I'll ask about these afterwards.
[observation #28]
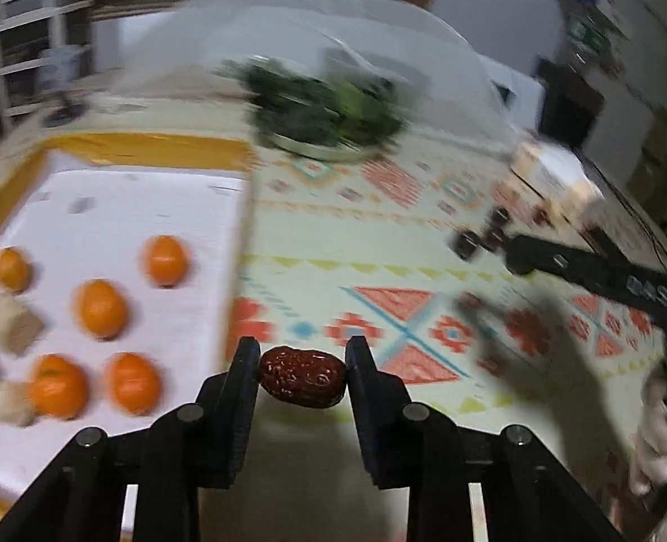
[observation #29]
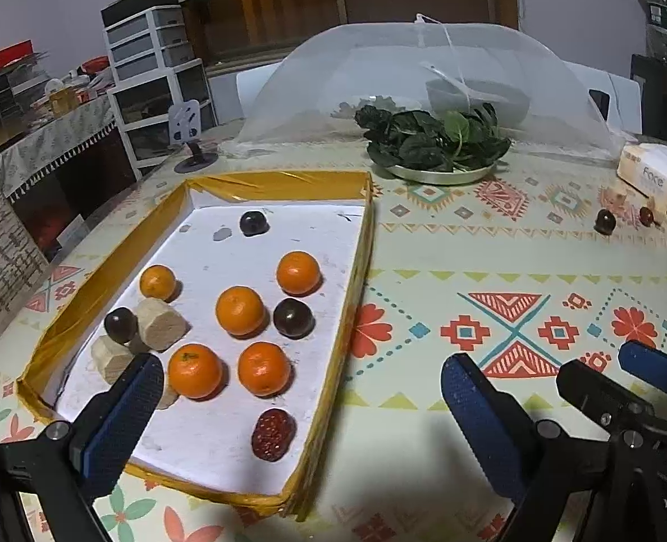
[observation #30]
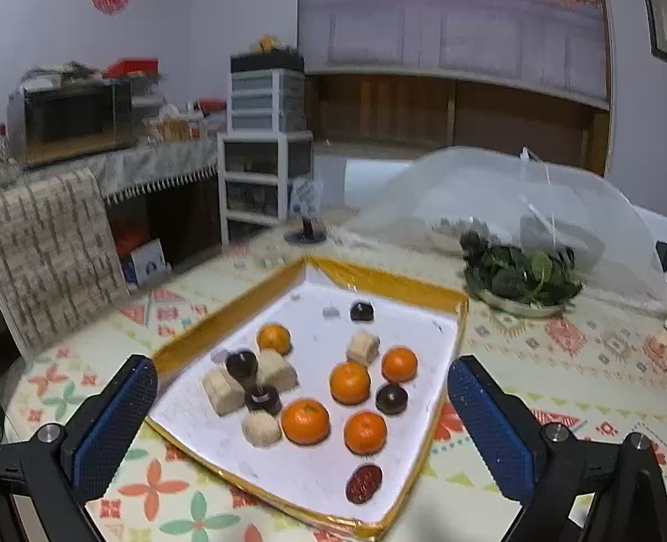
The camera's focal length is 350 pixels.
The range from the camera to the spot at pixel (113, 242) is 87.3cm.
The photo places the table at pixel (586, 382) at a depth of 30.4cm.
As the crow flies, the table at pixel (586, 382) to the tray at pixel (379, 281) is 29.8cm.
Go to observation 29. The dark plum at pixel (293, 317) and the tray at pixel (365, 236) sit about 9.2cm from each other.
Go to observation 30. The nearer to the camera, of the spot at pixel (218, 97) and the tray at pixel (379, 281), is the tray at pixel (379, 281).
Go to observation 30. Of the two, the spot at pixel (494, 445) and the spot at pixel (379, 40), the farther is the spot at pixel (379, 40).
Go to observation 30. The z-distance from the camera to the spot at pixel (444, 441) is 25.4cm.
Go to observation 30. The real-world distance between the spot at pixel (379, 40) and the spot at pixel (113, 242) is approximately 141.3cm.
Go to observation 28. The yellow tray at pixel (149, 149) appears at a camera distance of 28.3cm.
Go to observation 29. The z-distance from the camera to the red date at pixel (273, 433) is 17.3cm.
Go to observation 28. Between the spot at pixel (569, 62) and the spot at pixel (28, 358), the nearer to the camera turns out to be the spot at pixel (28, 358).
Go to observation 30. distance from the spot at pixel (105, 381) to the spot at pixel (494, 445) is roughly 33.9cm
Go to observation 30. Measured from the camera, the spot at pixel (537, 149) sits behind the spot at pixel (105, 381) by 109.2cm.
